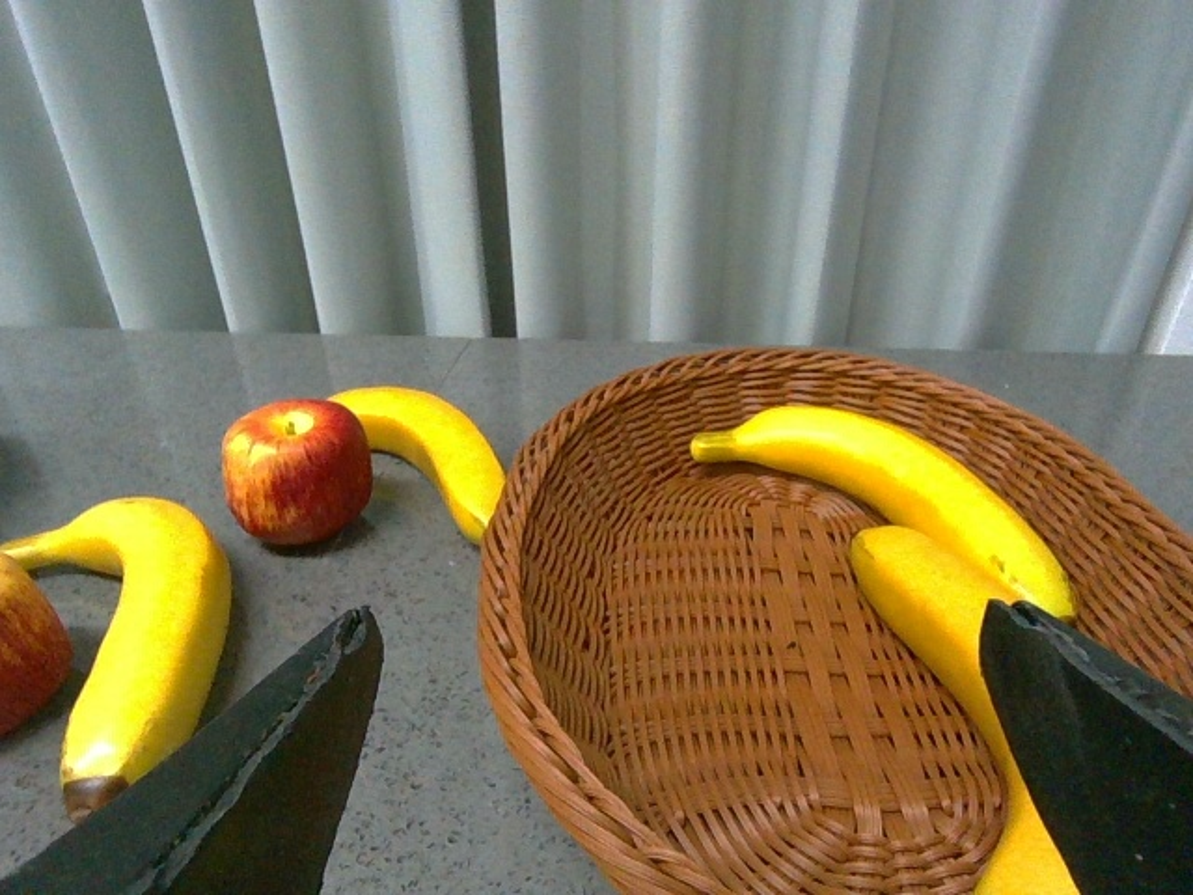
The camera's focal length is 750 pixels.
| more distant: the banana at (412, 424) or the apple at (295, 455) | banana |
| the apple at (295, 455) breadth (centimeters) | 7 |
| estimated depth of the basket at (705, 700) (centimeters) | 28 |
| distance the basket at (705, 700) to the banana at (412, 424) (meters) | 0.23 |
